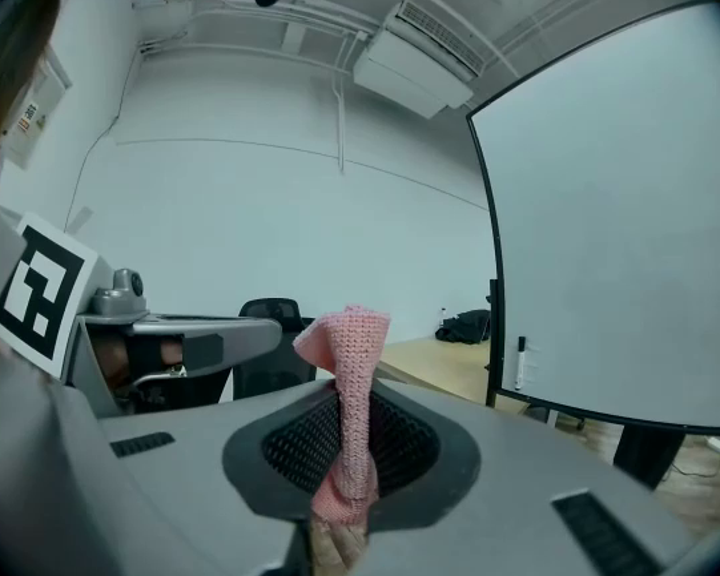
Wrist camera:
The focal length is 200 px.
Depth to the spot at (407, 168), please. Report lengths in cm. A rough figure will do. Looks like 165 cm.
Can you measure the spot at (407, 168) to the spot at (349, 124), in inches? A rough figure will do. Somewhere around 26 in.
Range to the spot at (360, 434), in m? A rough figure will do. Roughly 0.09 m from the viewpoint.
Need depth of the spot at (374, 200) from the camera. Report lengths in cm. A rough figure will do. 147 cm from the camera.
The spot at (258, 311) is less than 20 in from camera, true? nope
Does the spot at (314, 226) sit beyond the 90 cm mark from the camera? yep
